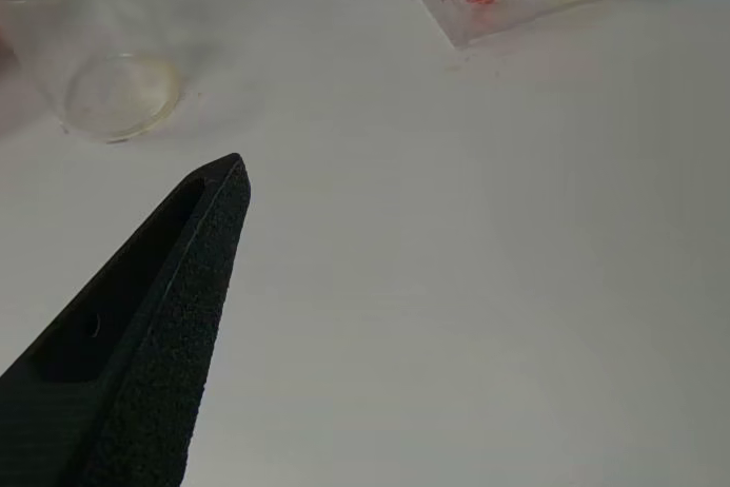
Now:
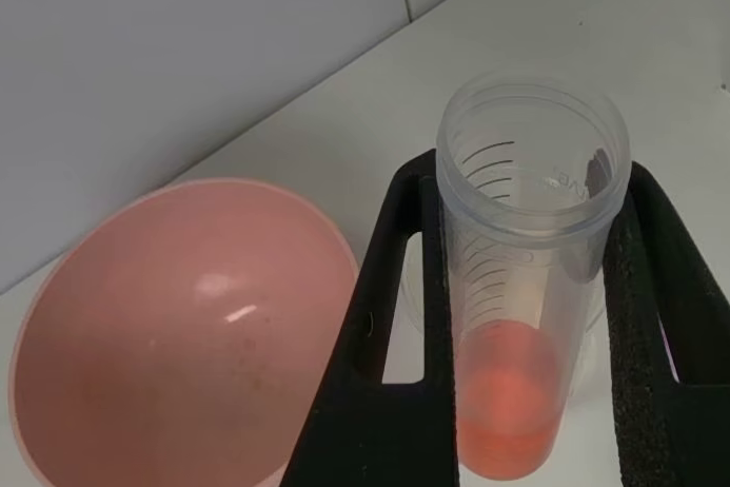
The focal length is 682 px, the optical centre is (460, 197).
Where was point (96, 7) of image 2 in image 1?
out of view
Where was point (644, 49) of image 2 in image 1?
out of view
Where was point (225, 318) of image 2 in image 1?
out of view
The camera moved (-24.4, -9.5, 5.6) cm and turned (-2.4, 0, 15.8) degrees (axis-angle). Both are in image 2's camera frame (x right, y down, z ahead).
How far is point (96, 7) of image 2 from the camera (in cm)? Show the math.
In image 1: out of view, so can't triangulate
Estimated depth ≈ 31.1 cm
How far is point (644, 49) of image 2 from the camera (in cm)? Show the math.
In image 1: out of view, so can't triangulate
Estimated depth ≈ 43.3 cm
